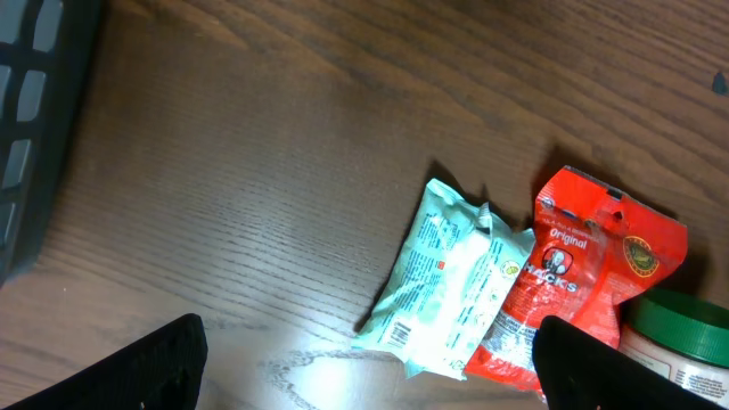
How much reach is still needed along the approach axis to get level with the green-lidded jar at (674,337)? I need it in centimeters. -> Still 9.8 cm.
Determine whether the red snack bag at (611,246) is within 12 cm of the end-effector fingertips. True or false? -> false
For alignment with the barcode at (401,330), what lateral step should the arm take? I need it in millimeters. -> About 24 mm to the right.
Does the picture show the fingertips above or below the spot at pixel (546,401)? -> The fingertips appear above the spot at pixel (546,401) in the picture.
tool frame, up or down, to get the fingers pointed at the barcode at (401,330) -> To aim directly at the barcode at (401,330), the end effector must shift, in its own frame, down.
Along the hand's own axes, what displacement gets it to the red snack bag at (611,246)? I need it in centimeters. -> In gripper coordinates, the offset from the fingertips to the red snack bag at (611,246) is 15.7 cm to the right, 5.5 cm down and 13.0 cm forward.
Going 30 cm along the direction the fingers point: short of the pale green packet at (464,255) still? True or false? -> false
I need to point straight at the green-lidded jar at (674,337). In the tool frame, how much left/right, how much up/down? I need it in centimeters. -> To line the gripper up with the green-lidded jar at (674,337) in its own frame, it should move 19.1 cm to the right and 10.1 cm down.
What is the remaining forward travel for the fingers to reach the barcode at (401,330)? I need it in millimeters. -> Approx. 117 mm.
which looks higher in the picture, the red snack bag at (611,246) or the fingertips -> In the picture, the red snack bag at (611,246) appears higher than the fingertips.
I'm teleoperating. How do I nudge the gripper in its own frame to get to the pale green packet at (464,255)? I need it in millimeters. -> It's 62 mm to the right, 61 mm down and 128 mm forward in the gripper's frame.
